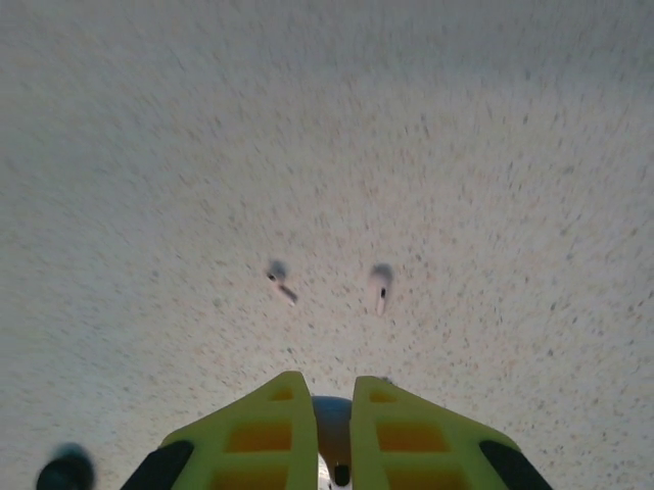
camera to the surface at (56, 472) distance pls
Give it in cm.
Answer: 34.3 centimetres or so.
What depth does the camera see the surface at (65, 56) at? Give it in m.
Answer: The depth is 0.377 metres.
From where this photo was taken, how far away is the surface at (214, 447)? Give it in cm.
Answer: Roughly 6.3 centimetres from the viewpoint.
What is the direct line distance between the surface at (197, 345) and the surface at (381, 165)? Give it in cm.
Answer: 21.0 centimetres
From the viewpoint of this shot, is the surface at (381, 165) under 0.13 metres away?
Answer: no
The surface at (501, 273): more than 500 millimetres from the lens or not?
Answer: no
